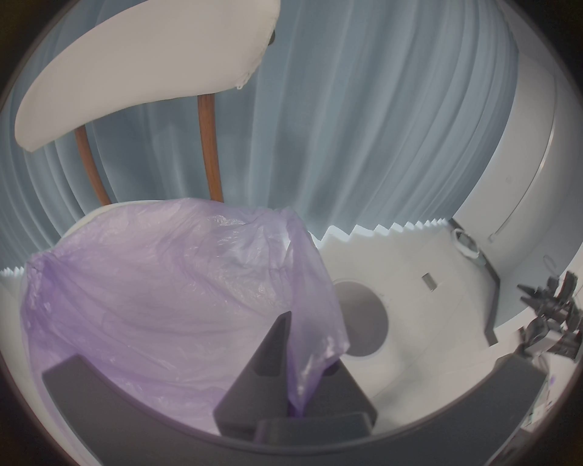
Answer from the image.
Q: Between the spot at (167, 128) and the spot at (238, 160), how much farther out is the latter?
A: 14.5 centimetres.
Q: Can you estimate how far the spot at (238, 160) is from the spot at (363, 224)?
A: 85.6 centimetres.
Q: Does the camera see the spot at (286, 134) from a shorter distance than the spot at (342, 163)? Reply YES or NO.
A: YES.
Q: What's the z-distance of the spot at (363, 179) from the camera?
A: 69.3 centimetres.
Q: Which of these is closer to the viewer: the spot at (363, 224) or the spot at (312, 155)?
A: The spot at (312, 155).
Q: Compute the norm of the vector from the spot at (312, 155) to the spot at (167, 128).
A: 40.5 centimetres.
Q: Now find how far the spot at (286, 134) is from the spot at (363, 179).
A: 44.5 centimetres.
